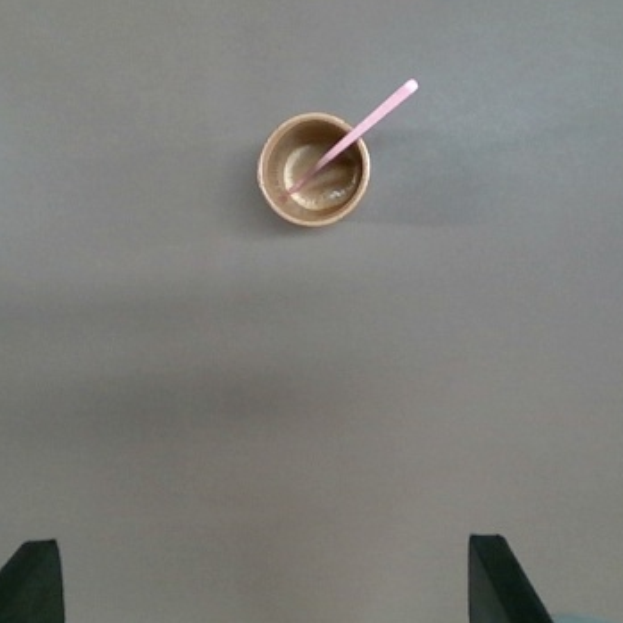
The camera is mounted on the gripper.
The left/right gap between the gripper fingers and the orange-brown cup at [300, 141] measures 0.006 m to the right.
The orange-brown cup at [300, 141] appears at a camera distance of 0.562 m.
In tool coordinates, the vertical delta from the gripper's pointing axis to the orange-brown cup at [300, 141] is 0.139 m up.
